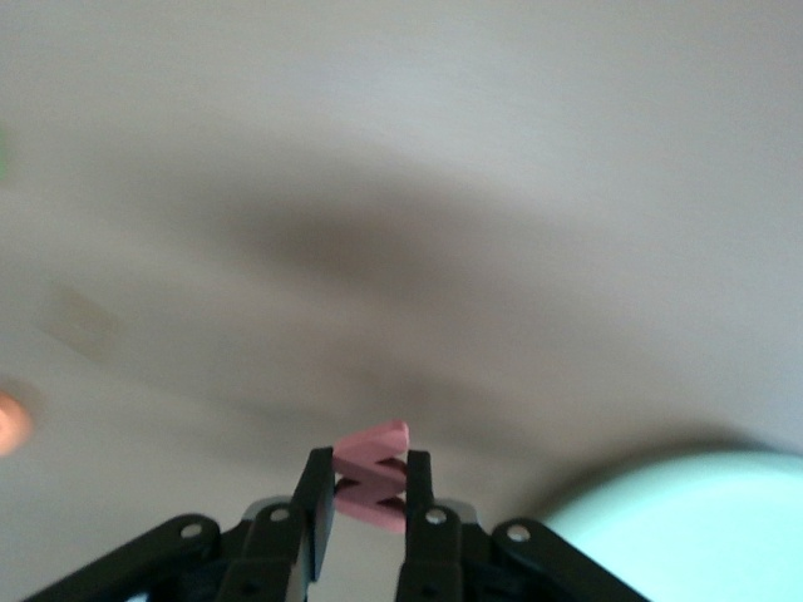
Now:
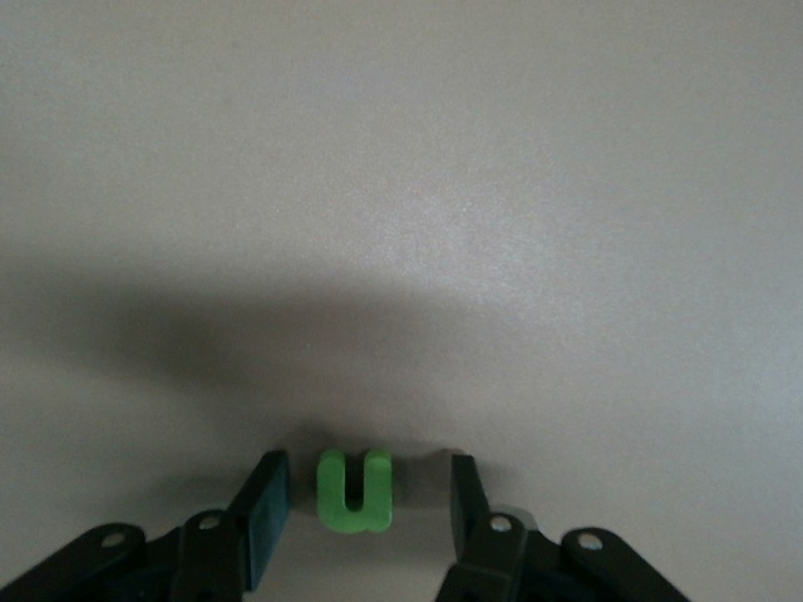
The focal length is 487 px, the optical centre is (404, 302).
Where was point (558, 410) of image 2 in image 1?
[112, 90]
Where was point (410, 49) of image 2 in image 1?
out of view
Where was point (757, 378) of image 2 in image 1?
[305, 71]
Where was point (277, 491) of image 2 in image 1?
on the gripper
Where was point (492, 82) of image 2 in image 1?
out of view
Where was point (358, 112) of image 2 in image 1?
out of view
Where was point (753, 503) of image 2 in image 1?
[303, 197]
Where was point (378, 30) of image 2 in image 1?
out of view
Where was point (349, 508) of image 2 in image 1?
moved
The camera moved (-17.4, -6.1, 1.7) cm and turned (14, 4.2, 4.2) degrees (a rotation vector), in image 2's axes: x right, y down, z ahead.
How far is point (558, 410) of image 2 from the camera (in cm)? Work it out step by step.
Same point in image 1: (112, 90)
Lens distortion: small
With the camera's turn undone = (112, 90) rotated by (-14, -4.2, -4.2) degrees = (73, 236)
Shift in x = 73 - 558 = -485 px
Pixels from centre = 73 - 404 = -331 px
Depth = (focal length · move right - pixels from centre · move ahead) / shift = (487 · (-17.4) - (-331) · 1.7) / (-485) = (-8473.8 - (-562.7)) / (-485) = -7911.1 / (-485) = 16.3 cm
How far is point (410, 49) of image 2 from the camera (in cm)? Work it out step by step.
Same point in image 1: out of view, so can't triangulate
Depth by eye ≈ 15.4 cm
